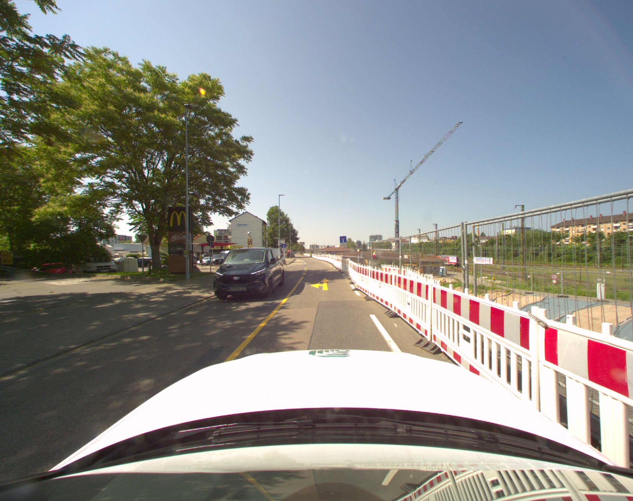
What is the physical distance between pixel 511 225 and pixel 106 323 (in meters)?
8.16

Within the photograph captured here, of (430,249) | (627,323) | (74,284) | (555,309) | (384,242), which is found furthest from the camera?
(555,309)

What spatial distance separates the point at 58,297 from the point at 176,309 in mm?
5401

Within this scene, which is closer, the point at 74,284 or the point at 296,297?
the point at 296,297

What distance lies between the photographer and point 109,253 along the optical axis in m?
22.0

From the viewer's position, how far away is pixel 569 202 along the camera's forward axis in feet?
6.98

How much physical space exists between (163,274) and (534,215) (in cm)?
1891

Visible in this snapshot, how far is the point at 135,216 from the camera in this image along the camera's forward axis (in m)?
18.9

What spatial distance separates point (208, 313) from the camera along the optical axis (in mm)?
7132

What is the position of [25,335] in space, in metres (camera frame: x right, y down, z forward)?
(-5.77, 1.67, 5.24)

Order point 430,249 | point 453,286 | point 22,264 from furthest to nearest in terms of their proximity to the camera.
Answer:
1. point 453,286
2. point 22,264
3. point 430,249

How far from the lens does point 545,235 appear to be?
238cm

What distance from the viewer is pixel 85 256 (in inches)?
822

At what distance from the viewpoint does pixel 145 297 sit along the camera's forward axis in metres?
9.67

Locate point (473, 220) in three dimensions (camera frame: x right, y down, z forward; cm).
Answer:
(227, -42, 356)

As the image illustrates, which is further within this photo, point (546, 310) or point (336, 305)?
point (546, 310)

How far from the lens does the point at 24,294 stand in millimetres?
10663

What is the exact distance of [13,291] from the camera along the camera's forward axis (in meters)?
12.0

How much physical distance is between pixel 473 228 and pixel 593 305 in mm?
17847

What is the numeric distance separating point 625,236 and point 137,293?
1274cm

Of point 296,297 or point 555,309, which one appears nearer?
point 296,297

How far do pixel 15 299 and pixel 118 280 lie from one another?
19.6 feet

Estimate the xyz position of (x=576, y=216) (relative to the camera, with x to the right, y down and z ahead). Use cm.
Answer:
(232, -30, 217)
